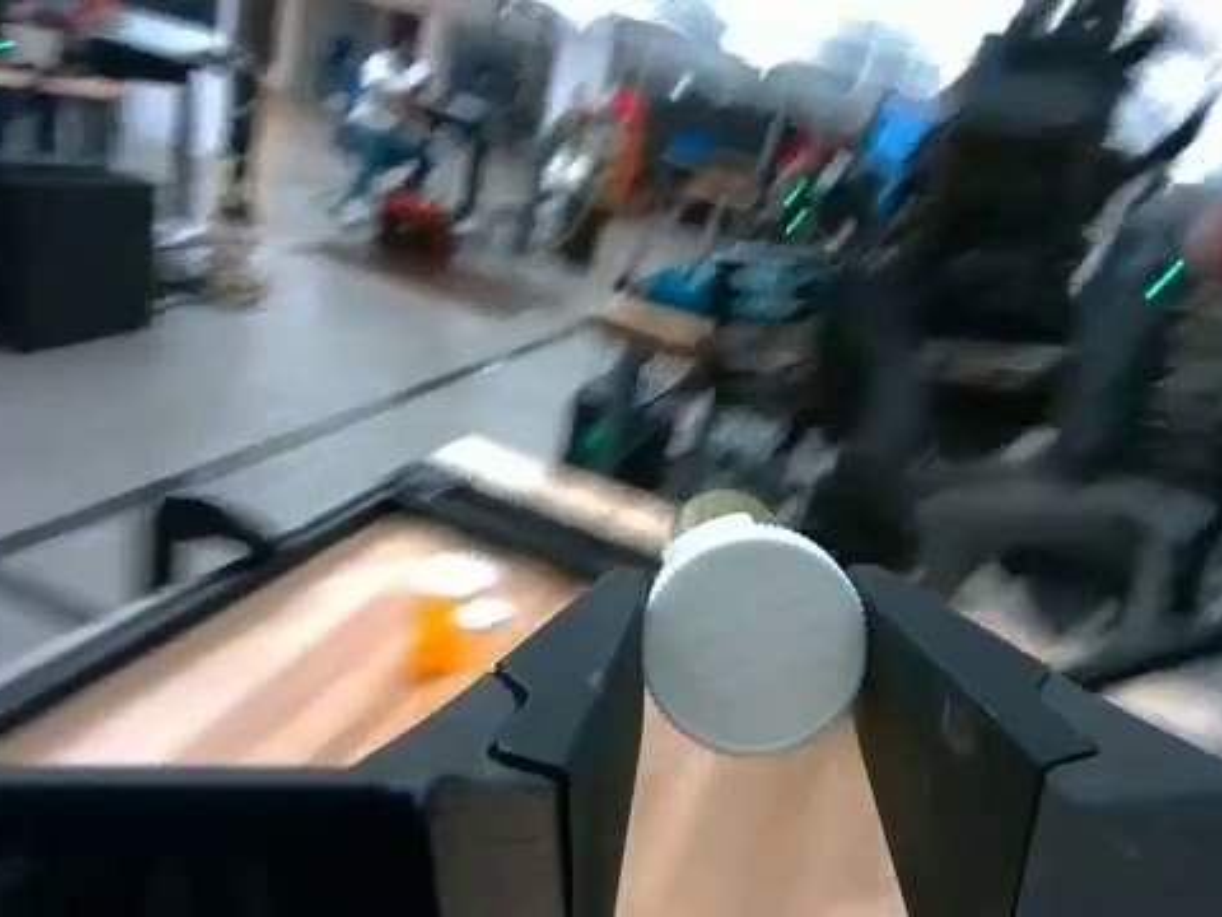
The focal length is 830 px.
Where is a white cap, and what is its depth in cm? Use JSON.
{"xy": [757, 622], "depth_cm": 9.9}
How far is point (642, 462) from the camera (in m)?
2.238
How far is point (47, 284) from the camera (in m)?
2.701
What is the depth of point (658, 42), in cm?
483.5
